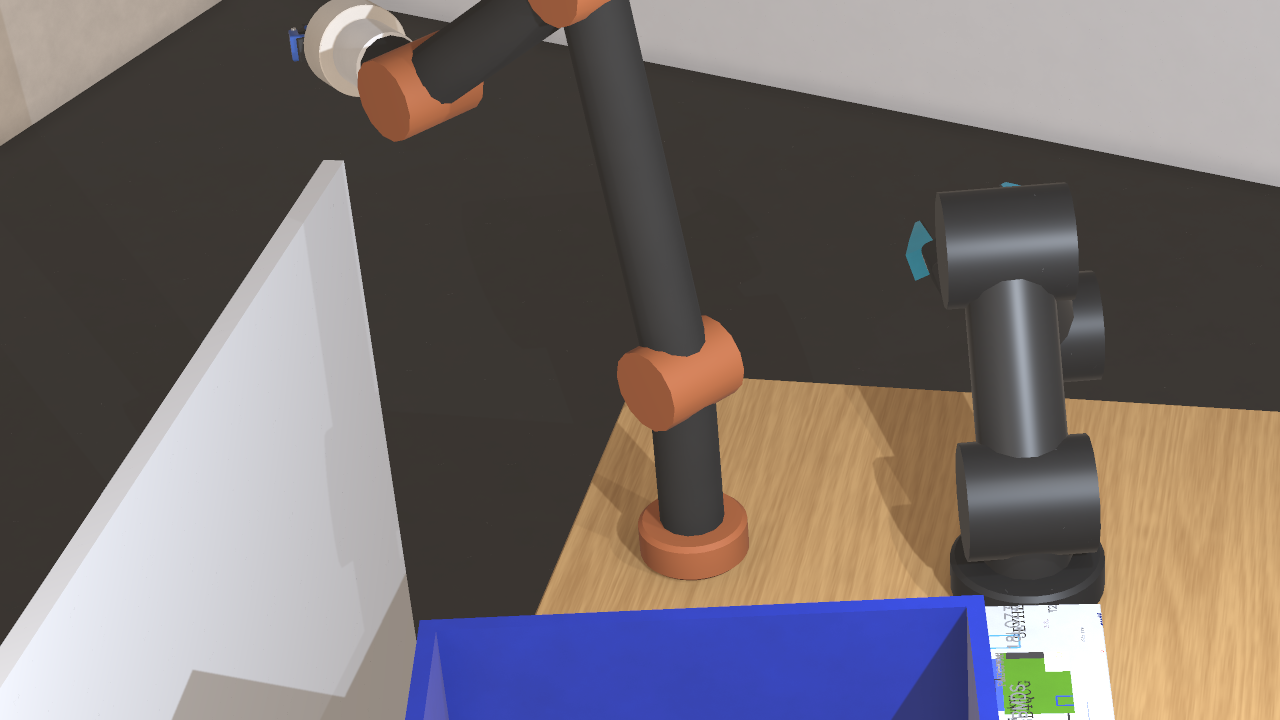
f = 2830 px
**Question:** The surface at (958, 257) is how far from the camera in feet?
**Answer:** Close to 7.4 feet.

**Question:** The surface at (748, 591) is how far from the camera in feet?
**Answer:** Close to 7.8 feet.

**Question:** The surface at (1080, 384) is how far from the camera in feet?
**Answer:** Close to 13.2 feet.

**Question:** The surface at (625, 652) is how far from the camera in feet?
**Answer:** Close to 6.6 feet.

**Question:** The surface at (812, 353) is how far from the camera in feet?
**Answer:** Close to 13.6 feet.

**Question:** The surface at (1006, 415) is how far from the camera in feet?
**Answer:** Close to 7.5 feet.

